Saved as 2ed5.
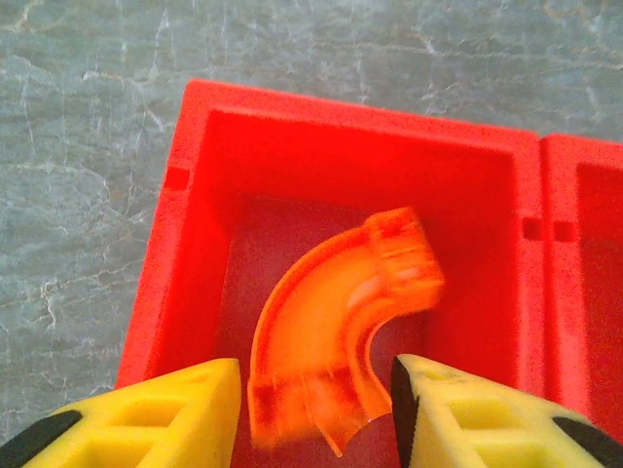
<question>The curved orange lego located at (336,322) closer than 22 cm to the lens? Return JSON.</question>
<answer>{"result": true}</answer>
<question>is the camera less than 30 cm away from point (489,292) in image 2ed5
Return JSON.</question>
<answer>{"result": true}</answer>
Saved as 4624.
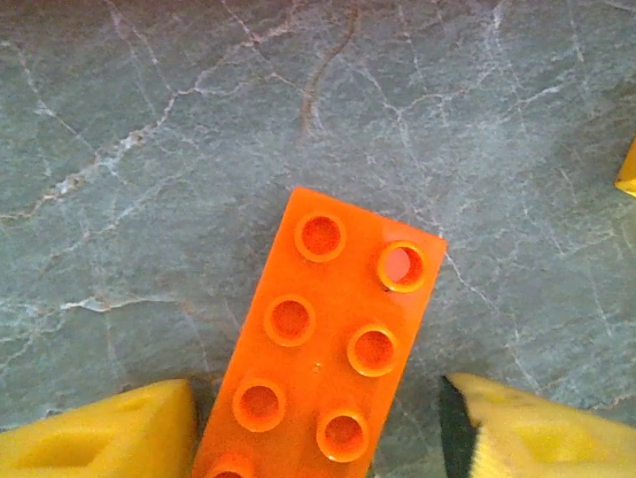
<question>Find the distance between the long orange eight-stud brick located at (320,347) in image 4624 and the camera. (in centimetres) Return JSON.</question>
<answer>{"result_cm": 7.9}</answer>
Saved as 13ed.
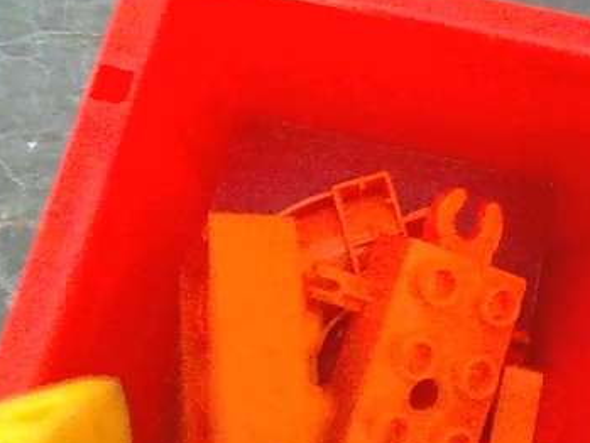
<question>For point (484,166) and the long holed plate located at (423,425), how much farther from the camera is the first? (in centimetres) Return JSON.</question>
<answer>{"result_cm": 5.3}</answer>
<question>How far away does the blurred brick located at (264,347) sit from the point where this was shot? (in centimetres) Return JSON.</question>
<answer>{"result_cm": 14.5}</answer>
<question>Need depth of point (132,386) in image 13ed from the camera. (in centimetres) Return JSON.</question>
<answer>{"result_cm": 16.0}</answer>
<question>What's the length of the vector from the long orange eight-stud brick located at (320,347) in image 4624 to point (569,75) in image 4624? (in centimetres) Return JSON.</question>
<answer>{"result_cm": 8.0}</answer>
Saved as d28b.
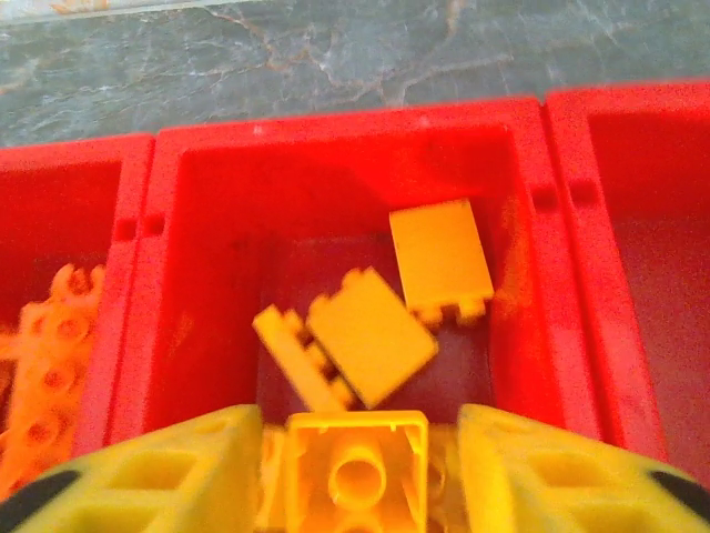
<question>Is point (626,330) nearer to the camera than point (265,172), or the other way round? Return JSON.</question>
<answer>{"result": "point (626,330)"}</answer>
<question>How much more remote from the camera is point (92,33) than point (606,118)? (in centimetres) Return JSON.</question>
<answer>{"result_cm": 14.8}</answer>
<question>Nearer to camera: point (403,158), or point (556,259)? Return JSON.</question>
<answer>{"result": "point (556,259)"}</answer>
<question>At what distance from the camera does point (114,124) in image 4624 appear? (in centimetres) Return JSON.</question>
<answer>{"result_cm": 9.5}</answer>
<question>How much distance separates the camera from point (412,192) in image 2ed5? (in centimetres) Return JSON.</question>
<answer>{"result_cm": 16.4}</answer>
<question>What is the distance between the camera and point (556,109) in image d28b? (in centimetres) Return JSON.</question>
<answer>{"result_cm": 12.3}</answer>
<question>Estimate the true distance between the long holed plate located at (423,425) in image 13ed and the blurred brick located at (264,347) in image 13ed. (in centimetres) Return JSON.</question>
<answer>{"result_cm": 3.7}</answer>
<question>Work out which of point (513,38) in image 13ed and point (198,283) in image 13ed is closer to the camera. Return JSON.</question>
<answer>{"result": "point (513,38) in image 13ed"}</answer>
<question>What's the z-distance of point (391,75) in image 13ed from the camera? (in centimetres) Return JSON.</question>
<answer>{"result_cm": 14.8}</answer>
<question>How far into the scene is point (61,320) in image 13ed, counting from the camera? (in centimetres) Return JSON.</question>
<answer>{"result_cm": 11.8}</answer>
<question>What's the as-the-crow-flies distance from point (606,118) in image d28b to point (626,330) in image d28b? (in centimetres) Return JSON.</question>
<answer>{"result_cm": 6.1}</answer>
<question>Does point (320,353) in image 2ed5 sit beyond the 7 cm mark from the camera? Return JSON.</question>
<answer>{"result": true}</answer>
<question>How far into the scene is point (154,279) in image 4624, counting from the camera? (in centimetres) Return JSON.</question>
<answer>{"result_cm": 9.4}</answer>
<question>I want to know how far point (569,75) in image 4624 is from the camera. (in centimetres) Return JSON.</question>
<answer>{"result_cm": 9.8}</answer>
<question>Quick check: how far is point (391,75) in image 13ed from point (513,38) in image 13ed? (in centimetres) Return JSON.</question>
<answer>{"result_cm": 3.2}</answer>
